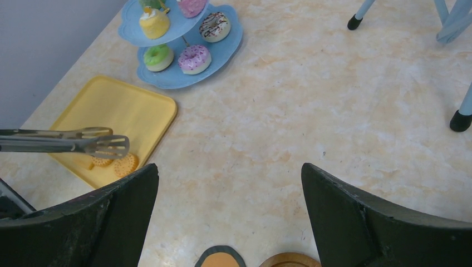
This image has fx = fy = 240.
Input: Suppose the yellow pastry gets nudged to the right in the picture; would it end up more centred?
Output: yes
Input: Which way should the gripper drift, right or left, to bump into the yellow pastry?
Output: left
